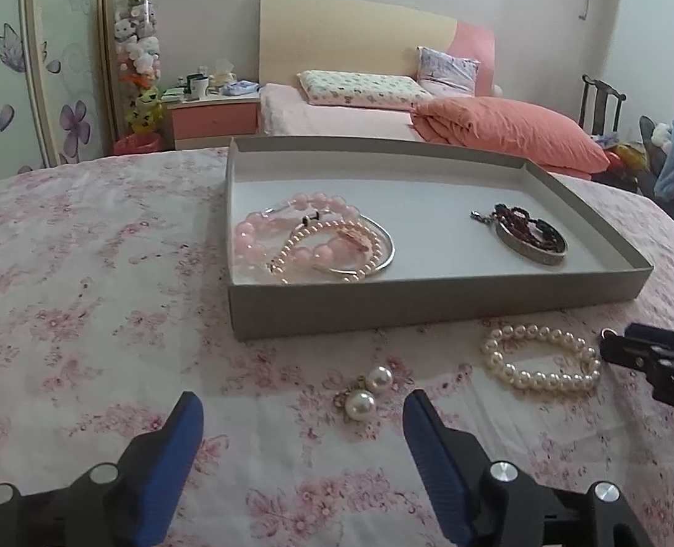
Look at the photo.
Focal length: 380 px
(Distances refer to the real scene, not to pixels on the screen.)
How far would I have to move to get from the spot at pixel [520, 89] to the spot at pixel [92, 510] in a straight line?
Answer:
Approximately 308.6 centimetres.
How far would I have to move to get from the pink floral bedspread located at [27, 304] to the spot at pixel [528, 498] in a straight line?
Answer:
Approximately 26.8 centimetres.
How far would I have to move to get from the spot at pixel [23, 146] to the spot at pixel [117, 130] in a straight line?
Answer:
Approximately 102.5 centimetres.
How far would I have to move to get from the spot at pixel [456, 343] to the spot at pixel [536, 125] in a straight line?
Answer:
Approximately 135.5 centimetres.
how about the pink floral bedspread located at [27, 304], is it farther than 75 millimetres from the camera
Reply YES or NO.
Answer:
YES.
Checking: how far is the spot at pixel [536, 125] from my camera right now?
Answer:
Approximately 120.6 centimetres.
